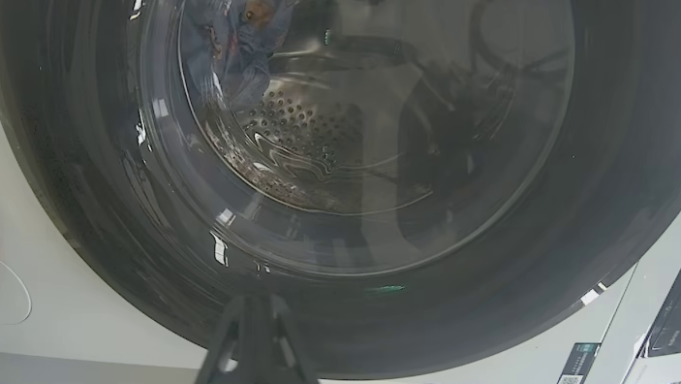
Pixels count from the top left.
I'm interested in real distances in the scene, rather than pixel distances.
Q: Tell me the distance between the point at [635, 36] and the point at [556, 122].
A: 6.3 centimetres.
Q: camera to the point at [635, 36] distance pls
A: 30.2 centimetres.
Q: Does the gap between the lens and the point at [556, 122] exceed 22 centimetres? (yes/no)
A: Yes.
Q: How far apart are the point at [572, 240] and the point at [319, 299] in real space, point to point?
A: 18.4 centimetres.
Q: From the camera, how far is the point at [319, 299]?
A: 38.3 centimetres.
Q: Guess how far the point at [24, 194] is from the lens.
A: 37.9 centimetres.
Q: The point at [188, 154] is how far from the camera?
A: 36.7 centimetres.
Q: Let me know the depth of the point at [572, 240].
A: 34.0 centimetres.
